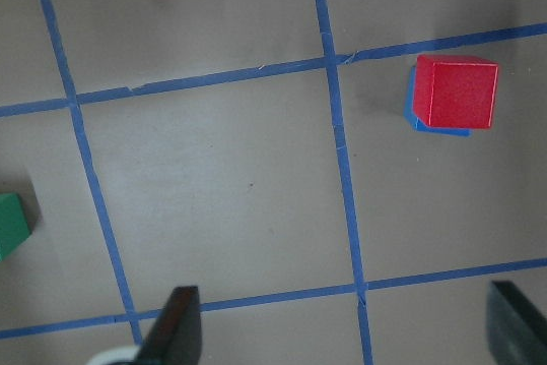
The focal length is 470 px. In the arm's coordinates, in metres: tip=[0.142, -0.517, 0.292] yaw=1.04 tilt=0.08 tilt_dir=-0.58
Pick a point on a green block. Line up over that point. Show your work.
Green block: pixel (4, 231)
Going straight down, the gripper lands at: (319, 125)
Offset right in the picture ≈ -0.298 m
Offset up in the picture ≈ -0.087 m
Picture right, in the arm's axes = (cos(yaw), sin(yaw)) = (cos(1.04), sin(1.04)) = (0.506, 0.862)
Picture up, in the arm's axes = (-sin(yaw), cos(yaw)) = (-0.862, 0.506)
Move = offset right × picture right + offset up × picture up = -0.298 × (0.506, 0.862) + (-0.087) × (-0.862, 0.506) = (-0.076, -0.301) m
Target = tip + move = (0.142, -0.517) + (-0.076, -0.301) = (0.066, -0.818) m
Length of the move = √((-0.076)² + (-0.301)²) = 0.310 m
Lined up to begin with (within 0.02 m)? 0.310 ≥ 0.02, so no
